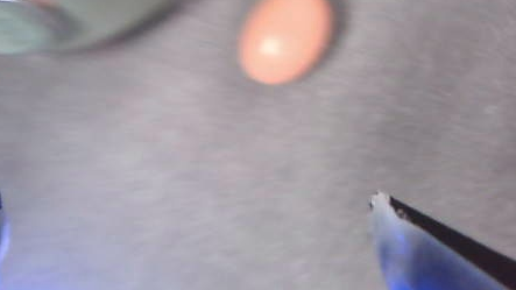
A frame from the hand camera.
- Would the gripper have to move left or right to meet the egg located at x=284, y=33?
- I'd say right.
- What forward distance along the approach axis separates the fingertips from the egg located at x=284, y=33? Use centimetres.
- 16.1 centimetres ahead.
